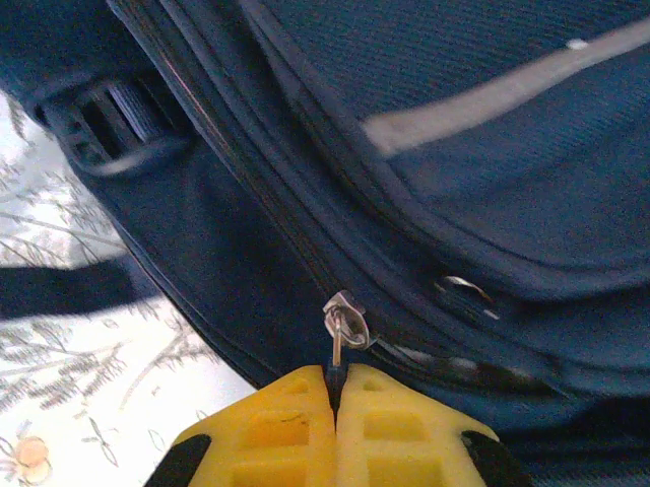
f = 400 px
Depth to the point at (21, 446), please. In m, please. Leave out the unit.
0.153
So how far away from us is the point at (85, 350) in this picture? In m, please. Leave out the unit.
0.162
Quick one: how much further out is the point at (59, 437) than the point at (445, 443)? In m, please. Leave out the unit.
0.094
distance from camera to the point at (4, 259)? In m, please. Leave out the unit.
0.168
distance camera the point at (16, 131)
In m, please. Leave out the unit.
0.180
